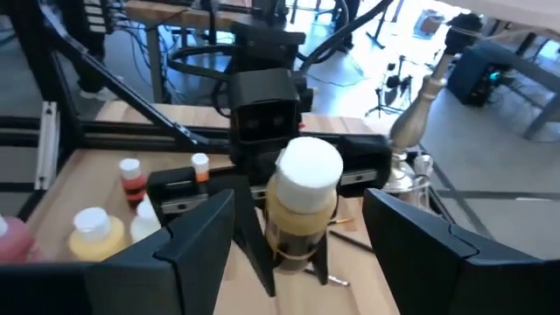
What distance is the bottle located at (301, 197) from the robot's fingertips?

5 millimetres.

